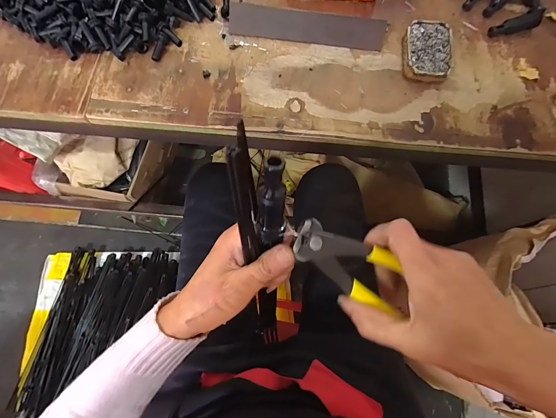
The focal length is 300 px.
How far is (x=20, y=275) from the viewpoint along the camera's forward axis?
3.434ft

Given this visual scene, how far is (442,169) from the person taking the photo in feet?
3.607

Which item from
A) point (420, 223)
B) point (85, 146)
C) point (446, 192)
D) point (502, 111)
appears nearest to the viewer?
point (502, 111)

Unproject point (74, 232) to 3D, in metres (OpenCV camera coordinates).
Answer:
(-0.726, 0.085, 1.083)

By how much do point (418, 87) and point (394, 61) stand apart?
0.166ft

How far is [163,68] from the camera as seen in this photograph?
1.386 feet

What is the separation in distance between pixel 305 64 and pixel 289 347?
0.415 meters

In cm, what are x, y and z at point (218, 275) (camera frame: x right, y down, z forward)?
(-4.7, 5.3, 24.4)

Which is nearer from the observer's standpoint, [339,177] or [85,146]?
[339,177]

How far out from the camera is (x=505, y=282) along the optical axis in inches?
19.18

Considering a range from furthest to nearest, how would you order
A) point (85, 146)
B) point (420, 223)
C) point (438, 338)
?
point (420, 223)
point (85, 146)
point (438, 338)

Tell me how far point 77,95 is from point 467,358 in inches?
20.30

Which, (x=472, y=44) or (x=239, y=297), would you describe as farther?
(x=472, y=44)

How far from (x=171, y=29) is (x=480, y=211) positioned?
3.081 ft

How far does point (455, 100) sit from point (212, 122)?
1.064 ft

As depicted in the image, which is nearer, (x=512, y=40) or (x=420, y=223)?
(x=512, y=40)

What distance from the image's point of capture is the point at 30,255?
1045mm

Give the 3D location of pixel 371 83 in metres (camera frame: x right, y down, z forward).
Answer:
(0.128, -0.172, 0.417)

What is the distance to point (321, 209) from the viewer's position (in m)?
0.483

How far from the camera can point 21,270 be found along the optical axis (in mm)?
1051

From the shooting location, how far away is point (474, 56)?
1.391 feet

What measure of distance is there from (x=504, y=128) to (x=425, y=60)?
0.136 m

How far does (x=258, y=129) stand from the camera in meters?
0.402
